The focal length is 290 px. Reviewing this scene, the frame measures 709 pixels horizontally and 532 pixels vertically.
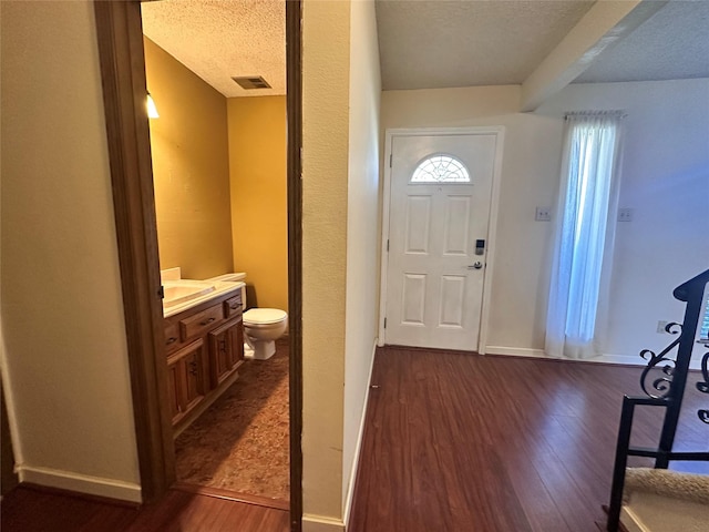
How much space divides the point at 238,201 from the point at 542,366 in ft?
11.0

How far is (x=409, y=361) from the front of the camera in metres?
2.73

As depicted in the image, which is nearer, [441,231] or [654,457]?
[654,457]

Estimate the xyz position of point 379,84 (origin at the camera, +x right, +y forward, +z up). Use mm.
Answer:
(200, 2363, 1451)

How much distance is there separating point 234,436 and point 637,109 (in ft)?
13.0

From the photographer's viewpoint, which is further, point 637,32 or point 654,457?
point 637,32

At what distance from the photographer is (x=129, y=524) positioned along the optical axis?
120cm

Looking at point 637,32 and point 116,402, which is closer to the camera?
point 116,402

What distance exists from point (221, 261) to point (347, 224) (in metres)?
2.36

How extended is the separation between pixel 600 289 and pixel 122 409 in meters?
3.53

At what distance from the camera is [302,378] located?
1055 millimetres

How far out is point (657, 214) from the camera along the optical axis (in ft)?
8.50

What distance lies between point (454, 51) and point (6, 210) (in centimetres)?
267

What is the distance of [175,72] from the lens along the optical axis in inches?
90.4

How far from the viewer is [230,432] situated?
1757mm

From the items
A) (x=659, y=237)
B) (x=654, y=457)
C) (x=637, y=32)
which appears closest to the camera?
(x=654, y=457)

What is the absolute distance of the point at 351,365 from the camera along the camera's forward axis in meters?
1.25

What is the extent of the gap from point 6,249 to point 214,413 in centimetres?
136

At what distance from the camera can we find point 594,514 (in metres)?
1.29

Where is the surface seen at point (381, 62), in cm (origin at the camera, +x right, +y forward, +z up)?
(21, 231, 159)

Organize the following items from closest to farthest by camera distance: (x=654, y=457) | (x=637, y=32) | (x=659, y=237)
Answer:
(x=654, y=457), (x=637, y=32), (x=659, y=237)

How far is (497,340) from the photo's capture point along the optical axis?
9.49ft

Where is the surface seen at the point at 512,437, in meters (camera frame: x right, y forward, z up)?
(0.95, 1.77, -1.03)
